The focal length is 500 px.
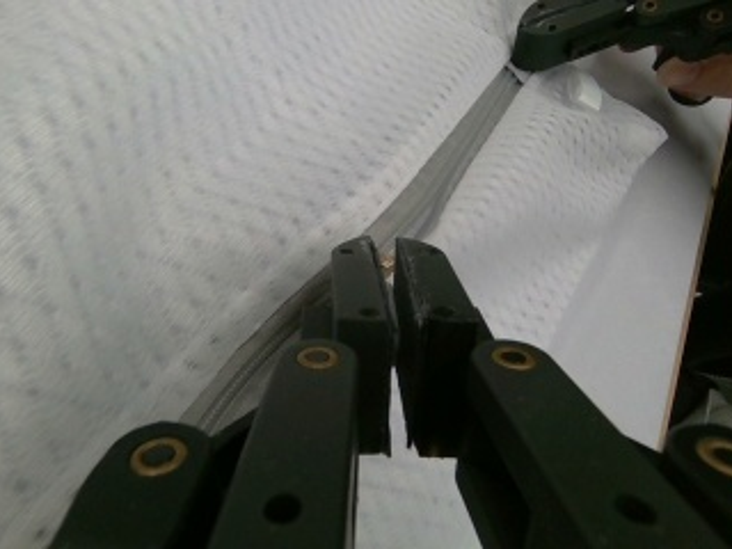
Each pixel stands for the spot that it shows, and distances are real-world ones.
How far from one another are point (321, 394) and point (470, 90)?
16.9 centimetres

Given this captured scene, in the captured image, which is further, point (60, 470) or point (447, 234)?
point (447, 234)

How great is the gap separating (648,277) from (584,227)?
0.058m

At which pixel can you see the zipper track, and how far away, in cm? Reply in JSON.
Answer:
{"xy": [442, 181], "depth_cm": 17.6}

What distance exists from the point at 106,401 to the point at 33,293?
25 millimetres

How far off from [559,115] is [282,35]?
0.414 feet

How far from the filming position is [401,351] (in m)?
0.087

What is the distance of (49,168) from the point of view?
109 mm

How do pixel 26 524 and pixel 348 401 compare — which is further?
pixel 26 524

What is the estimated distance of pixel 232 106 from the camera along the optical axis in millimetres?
135

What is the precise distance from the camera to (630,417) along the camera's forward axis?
0.693ft

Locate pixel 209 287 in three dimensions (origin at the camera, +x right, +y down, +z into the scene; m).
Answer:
(-0.036, 0.003, 0.113)

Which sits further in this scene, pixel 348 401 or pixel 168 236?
pixel 168 236

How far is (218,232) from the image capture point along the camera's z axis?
0.119 metres

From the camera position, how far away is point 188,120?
13.2cm

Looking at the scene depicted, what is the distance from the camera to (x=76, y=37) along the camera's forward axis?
117 mm

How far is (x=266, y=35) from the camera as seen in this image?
0.152m

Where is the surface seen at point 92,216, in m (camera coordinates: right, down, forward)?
(-0.065, -0.014, 0.114)
